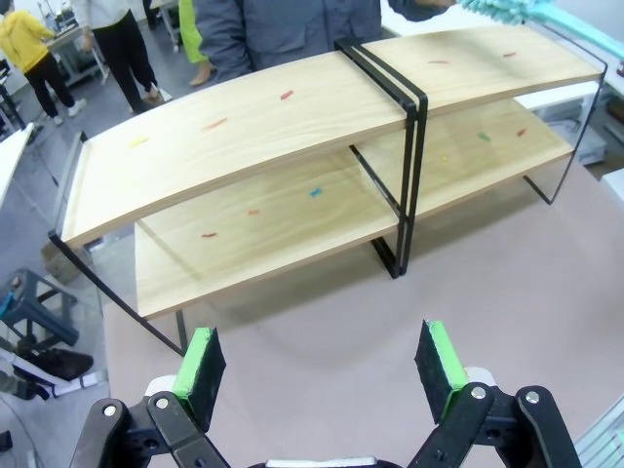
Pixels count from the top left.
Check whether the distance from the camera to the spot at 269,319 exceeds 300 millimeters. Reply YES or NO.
YES
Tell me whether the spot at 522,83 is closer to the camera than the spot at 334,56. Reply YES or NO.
YES
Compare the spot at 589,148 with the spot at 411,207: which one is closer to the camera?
The spot at 411,207
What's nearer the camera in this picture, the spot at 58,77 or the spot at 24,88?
The spot at 58,77
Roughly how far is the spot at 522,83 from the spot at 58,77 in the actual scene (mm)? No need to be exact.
Approximately 3515 millimeters
